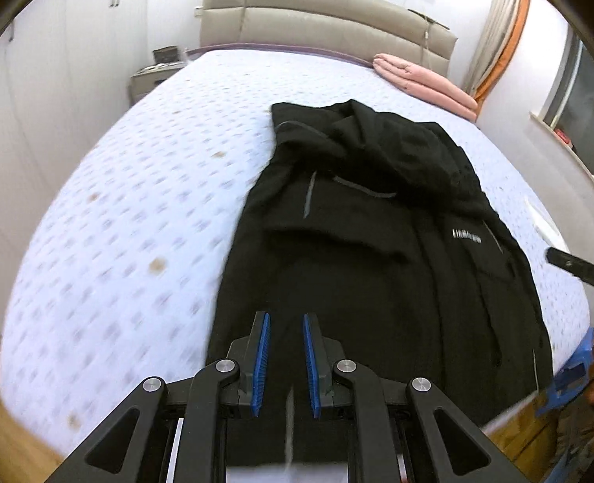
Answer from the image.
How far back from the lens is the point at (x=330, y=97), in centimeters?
About 71.4cm from the camera.

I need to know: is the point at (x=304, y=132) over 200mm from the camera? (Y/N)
Y

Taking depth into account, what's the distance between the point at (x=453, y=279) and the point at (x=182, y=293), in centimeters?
34.8cm or so.

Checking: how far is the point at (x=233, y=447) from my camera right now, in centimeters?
Close to 14.8cm.

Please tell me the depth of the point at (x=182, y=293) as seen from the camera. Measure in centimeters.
24.1cm, roughly.

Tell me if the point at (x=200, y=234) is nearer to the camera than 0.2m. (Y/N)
N

